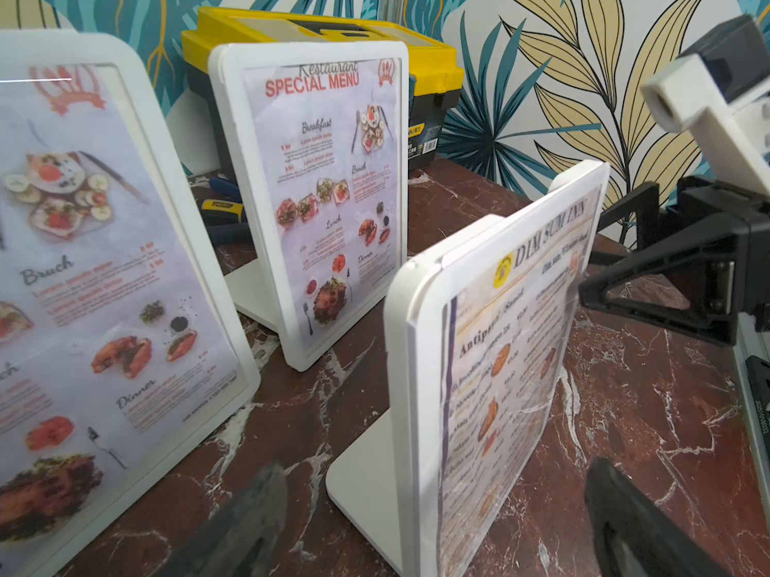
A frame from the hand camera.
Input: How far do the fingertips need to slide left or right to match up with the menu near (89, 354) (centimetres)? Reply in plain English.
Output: Lining my fingers up with the menu near (89, 354) takes a sideways move of 17.3 cm left.
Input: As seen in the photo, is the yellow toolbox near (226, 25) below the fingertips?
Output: No.
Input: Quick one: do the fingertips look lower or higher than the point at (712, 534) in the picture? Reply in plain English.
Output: The fingertips are higher in the picture.
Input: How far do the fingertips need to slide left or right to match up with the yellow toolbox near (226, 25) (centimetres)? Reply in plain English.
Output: Lining my fingers up with the yellow toolbox near (226, 25) takes a sideways move of 20.7 cm left.
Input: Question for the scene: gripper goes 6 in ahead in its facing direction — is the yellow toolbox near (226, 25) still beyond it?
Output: yes
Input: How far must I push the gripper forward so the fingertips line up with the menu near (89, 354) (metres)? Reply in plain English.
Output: For the fingertips to be even with the menu near (89, 354), the arm must advance 0.075 m.
